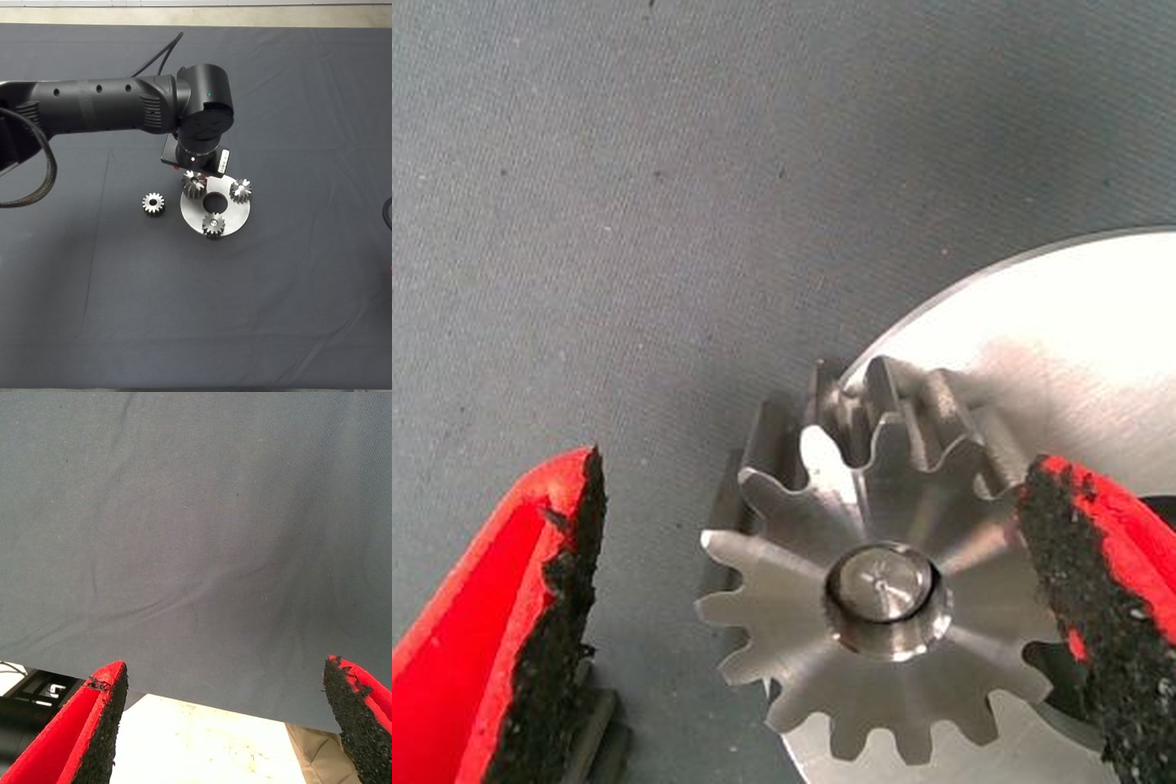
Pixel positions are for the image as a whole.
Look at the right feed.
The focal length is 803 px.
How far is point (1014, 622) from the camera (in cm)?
9.7
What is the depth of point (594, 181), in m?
0.12
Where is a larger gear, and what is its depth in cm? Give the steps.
Position in the image: (876, 611)
Opposite edges: (749, 633), (1021, 543)
Apparent span = √((1021 - 749)² + (633 - 543)²) = 287 px
True span ≈ 3.5 cm
Depth = focal length · true span / apparent span = 803 · 3.5 / 287 = 9.8 cm
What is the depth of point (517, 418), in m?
0.13
